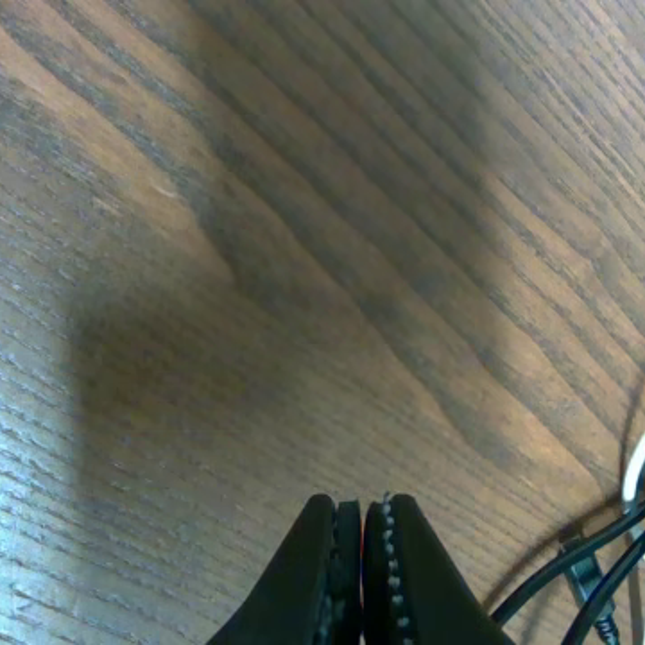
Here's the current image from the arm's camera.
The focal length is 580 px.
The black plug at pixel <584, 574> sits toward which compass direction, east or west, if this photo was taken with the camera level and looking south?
west
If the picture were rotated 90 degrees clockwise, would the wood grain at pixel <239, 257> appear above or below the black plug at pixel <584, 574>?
above
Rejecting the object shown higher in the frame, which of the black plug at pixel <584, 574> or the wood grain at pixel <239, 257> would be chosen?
the black plug
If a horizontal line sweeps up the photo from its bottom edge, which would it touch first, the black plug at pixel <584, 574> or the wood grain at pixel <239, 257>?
the black plug
